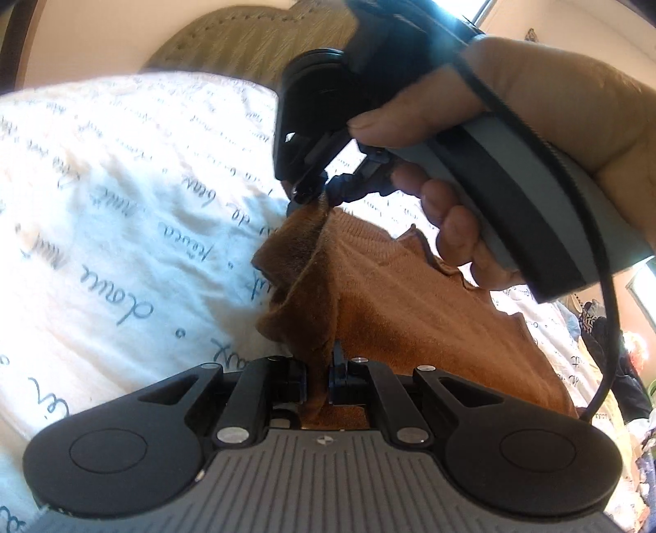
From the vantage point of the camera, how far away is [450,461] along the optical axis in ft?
0.16

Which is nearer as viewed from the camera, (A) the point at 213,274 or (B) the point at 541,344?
(A) the point at 213,274

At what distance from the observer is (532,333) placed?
1.392 ft

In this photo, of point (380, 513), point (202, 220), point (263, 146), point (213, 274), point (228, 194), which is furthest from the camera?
point (263, 146)

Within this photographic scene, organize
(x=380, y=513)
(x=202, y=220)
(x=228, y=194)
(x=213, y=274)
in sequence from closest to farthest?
(x=380, y=513)
(x=213, y=274)
(x=202, y=220)
(x=228, y=194)

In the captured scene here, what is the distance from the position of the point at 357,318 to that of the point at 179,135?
256mm

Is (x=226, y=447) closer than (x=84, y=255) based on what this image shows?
Yes

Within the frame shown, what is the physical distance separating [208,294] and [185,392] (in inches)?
3.48

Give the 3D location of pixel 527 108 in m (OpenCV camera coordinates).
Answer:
(0.065, -0.053, 0.070)

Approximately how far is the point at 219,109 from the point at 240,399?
41.9cm

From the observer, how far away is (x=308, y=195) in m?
0.19

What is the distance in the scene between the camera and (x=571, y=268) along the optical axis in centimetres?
6.7

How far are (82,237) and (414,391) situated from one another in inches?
7.24

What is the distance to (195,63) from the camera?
28.66 inches

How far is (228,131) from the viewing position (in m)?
0.34

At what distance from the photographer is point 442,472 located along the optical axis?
48 mm

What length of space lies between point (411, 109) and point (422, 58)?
2.7 centimetres

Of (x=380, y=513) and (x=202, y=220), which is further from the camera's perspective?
(x=202, y=220)

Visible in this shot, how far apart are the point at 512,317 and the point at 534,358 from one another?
0.267 feet

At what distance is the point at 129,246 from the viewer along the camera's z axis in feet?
0.50

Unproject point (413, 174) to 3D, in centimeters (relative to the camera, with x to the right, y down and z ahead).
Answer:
(4.1, -4.6, 13.0)

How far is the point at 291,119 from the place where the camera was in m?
0.14

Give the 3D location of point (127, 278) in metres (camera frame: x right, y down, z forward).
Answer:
(-0.103, 0.002, 0.138)
